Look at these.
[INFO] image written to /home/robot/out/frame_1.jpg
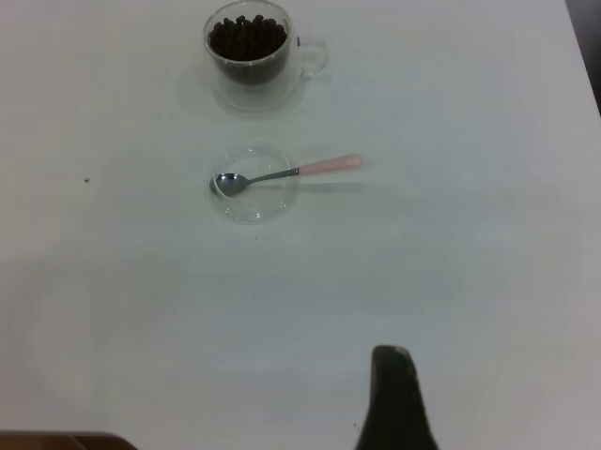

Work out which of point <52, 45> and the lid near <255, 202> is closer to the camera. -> The lid near <255, 202>.
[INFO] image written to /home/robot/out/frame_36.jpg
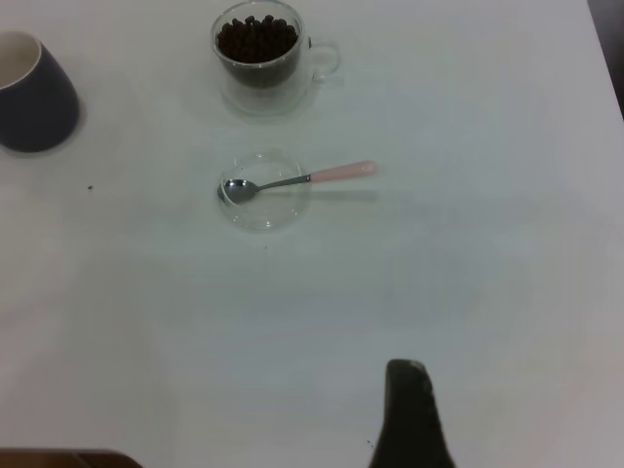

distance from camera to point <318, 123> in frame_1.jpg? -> Roughly 23.0 inches.
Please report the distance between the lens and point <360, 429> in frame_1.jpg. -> Roughly 17.3 inches.
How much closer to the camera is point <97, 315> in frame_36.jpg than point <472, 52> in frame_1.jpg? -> 4.5 inches.
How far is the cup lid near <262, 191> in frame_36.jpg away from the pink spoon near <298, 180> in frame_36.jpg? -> Roughly 1.4 inches.
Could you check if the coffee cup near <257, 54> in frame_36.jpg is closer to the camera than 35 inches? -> Yep.
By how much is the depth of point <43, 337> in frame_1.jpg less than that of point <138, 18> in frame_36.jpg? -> 7.4 inches.
